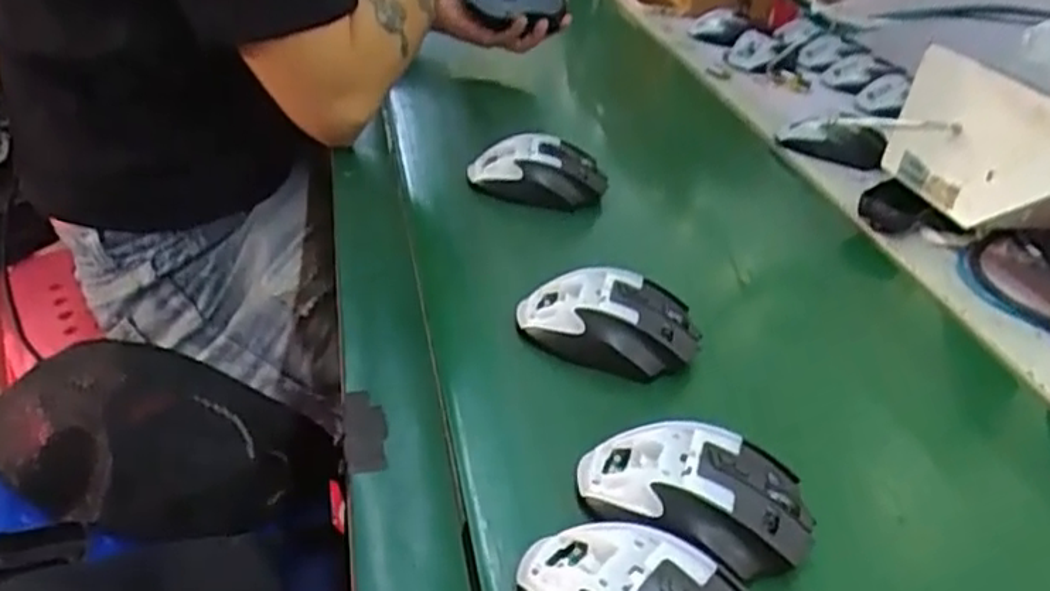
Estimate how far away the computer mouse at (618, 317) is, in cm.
54.0
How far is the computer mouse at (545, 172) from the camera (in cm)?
71.5
